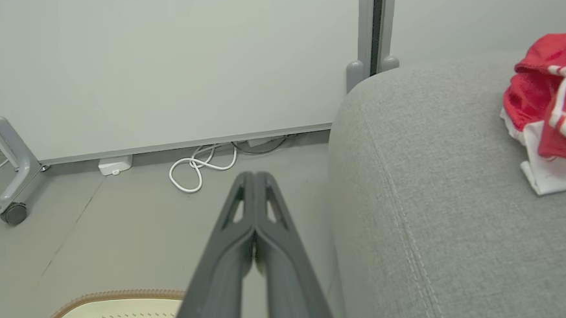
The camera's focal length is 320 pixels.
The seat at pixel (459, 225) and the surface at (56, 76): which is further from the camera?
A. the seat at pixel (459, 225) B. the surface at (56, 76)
B. the surface at (56, 76)
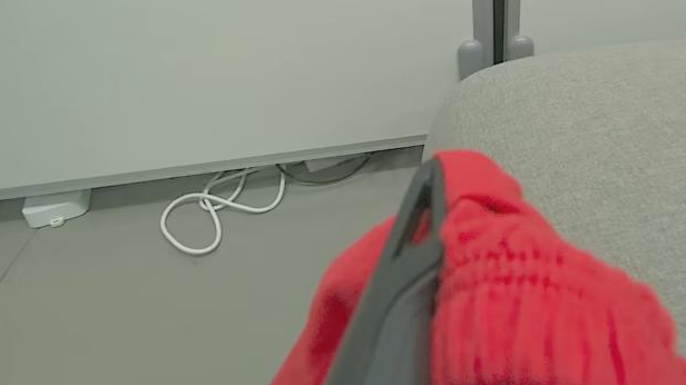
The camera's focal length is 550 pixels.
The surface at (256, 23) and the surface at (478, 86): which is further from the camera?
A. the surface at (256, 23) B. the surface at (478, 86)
A. the surface at (256, 23)
